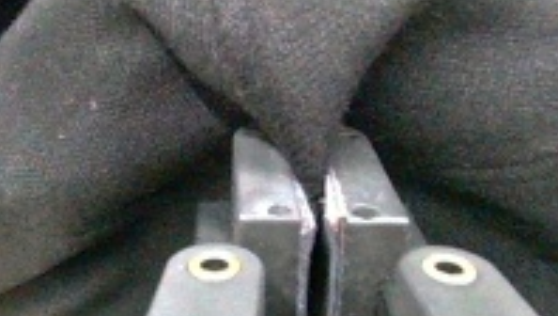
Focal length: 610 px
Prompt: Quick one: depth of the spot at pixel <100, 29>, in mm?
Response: 98 millimetres

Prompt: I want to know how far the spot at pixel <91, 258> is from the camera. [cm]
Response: 11.3 centimetres

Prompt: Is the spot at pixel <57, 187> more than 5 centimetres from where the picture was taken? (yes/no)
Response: yes

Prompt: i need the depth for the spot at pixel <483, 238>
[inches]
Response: 4.5 inches

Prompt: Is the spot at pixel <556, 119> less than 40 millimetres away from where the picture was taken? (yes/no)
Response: no

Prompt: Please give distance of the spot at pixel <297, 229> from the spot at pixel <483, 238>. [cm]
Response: 4.9 centimetres

